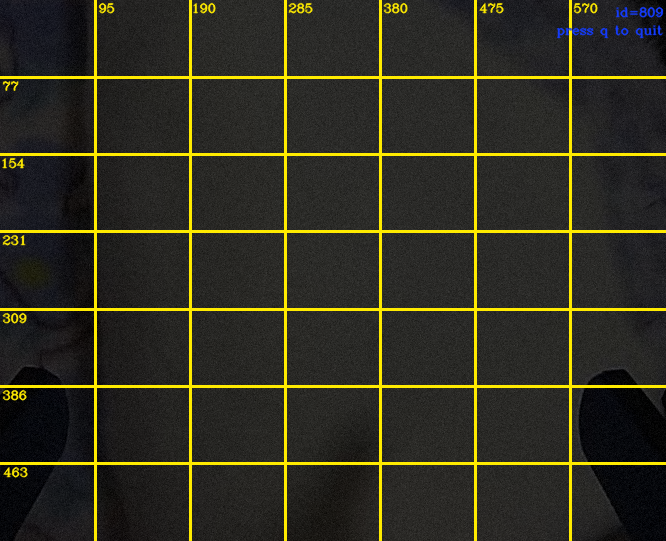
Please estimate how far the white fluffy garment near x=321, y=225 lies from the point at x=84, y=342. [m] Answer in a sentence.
From the white fluffy garment near x=321, y=225 to the point at x=84, y=342 it is 0.092 meters.
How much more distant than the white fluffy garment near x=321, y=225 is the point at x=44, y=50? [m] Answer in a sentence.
In this image, the point at x=44, y=50 is behind the white fluffy garment near x=321, y=225 by roughly 0.033 meters.
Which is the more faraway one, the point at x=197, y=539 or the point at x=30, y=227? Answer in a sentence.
Of the point at x=197, y=539 and the point at x=30, y=227, the more remote from the camera is the point at x=30, y=227.
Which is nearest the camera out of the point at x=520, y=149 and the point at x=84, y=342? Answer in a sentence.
Of the two, the point at x=520, y=149 and the point at x=84, y=342, the one nearest the camera is the point at x=84, y=342.
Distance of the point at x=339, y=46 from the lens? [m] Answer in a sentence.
Looking through the camera, the point at x=339, y=46 is about 0.225 meters away.
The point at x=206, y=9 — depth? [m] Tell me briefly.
The point at x=206, y=9 sits 0.184 meters from the camera.
